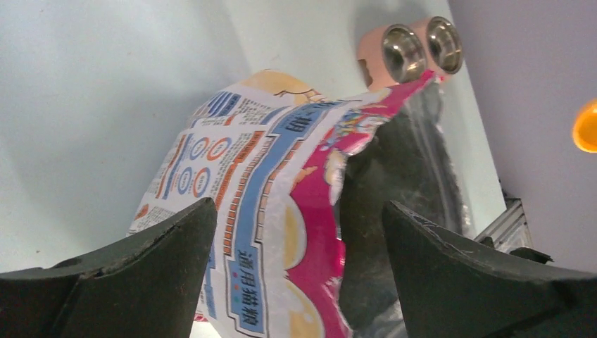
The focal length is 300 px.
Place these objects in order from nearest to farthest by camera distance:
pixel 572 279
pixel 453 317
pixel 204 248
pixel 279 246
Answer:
pixel 572 279 → pixel 453 317 → pixel 204 248 → pixel 279 246

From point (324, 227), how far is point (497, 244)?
861 mm

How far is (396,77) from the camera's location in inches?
25.31

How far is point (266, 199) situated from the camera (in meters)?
0.17

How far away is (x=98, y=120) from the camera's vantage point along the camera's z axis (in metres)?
0.37

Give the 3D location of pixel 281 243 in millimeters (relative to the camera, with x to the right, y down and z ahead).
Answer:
(-11, 41, 167)

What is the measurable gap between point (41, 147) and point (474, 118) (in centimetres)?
91.7

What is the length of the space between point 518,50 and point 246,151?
2.865ft

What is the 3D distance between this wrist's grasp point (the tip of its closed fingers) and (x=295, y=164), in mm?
32

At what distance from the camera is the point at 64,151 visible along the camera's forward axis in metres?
0.35

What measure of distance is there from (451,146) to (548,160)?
299mm

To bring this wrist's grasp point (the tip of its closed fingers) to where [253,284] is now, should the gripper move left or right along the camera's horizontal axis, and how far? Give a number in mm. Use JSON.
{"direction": "left", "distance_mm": 27}

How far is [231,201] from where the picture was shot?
19.9 cm

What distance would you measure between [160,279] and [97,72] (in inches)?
15.13

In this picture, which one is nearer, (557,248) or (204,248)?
(204,248)

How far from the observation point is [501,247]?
822mm

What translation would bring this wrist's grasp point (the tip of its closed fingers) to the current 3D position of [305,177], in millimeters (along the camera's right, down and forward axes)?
(5, -13, 12)

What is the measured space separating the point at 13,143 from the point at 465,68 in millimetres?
945

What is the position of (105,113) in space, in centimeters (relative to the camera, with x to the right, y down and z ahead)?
(-24.3, -7.1, 37.5)

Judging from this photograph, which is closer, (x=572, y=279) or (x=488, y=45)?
(x=572, y=279)

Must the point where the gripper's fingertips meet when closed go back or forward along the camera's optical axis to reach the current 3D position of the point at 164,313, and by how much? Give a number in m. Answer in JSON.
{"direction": "back", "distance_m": 0.055}

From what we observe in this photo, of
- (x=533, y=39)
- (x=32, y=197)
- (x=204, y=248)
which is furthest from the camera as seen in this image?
(x=533, y=39)

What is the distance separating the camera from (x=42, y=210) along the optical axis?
1.096 ft

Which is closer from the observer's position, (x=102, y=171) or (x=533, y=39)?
(x=102, y=171)

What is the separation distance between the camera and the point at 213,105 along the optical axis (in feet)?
1.10

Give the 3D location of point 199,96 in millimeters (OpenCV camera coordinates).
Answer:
(-146, -106, 438)

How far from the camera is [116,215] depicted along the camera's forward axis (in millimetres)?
370
